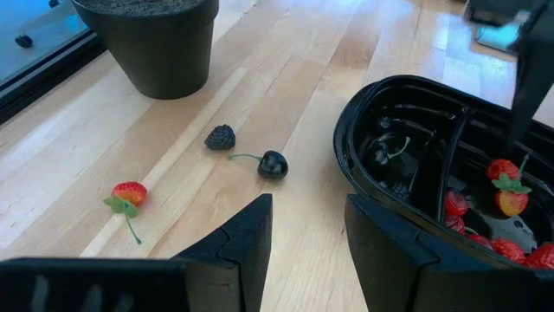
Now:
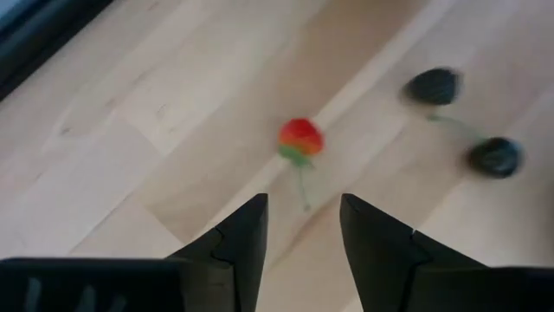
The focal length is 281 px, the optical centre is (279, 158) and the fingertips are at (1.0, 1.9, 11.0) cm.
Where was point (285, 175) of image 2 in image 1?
[121, 229]
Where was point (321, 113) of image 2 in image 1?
[148, 177]
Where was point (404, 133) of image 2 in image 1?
[213, 172]
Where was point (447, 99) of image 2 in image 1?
[230, 141]
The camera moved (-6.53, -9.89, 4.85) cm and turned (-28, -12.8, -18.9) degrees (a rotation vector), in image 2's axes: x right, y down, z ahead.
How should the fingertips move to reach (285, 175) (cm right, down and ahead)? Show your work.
Match in image 1: (121, 229)
Lens distortion: small
Without the rotation = (121, 229) rotated by (28, 12.8, 18.9) degrees = (200, 48)
Shift in y = 48 - 175 = -127 px
Pixels from centre = 48 - 158 = -110 px
Depth = (focal length × move down - pixels from centre × move ahead) / shift = (281 × (-9.89) - (-110) × 4.85) / (-127) = (-2779.09 - (-533.5)) / (-127) = -2245.59 / (-127) = 17.7 cm
Right of the camera = (x - centre x) × depth / focal length = (285 - 279) × 17.7 / 281 = 0.4 cm
Down from the camera = (y - centre y) × depth / focal length = (175 - 158) × 17.7 / 281 = 1.1 cm
Offset = (right, down, depth) - fingertips = (0.4, 1.1, 17.7) - (1.0, 1.9, 11.0) = (-0.6, -0.8, 6.7) cm
If I closed now, would that point be between the fingertips? no
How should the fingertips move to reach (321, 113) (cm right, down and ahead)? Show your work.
Match in image 1: (148, 177)
Lens distortion: small
Without the rotation = (148, 177) rotated by (28, 12.8, 18.9) degrees = (232, 1)
Shift in y = 1 - 113 = -112 px
Pixels from centre = 1 - 158 = -157 px
Depth = (focal length × move down - pixels from centre × move ahead) / shift = (281 × (-9.89) - (-157) × 4.85) / (-112) = (-2779.09 - (-761.45)) / (-112) = -2017.64 / (-112) = 18.0 cm
Right of the camera = (x - centre x) × depth / focal length = (321 - 279) × 18.0 / 281 = 2.7 cm
Down from the camera = (y - centre y) × depth / focal length = (113 - 158) × 18.0 / 281 = -2.9 cm
Offset = (right, down, depth) - fingertips = (2.7, -2.9, 18.0) - (1.0, 1.9, 11.0) = (1.7, -4.8, 7.0) cm
If I closed now, would that point be between the fingertips? no
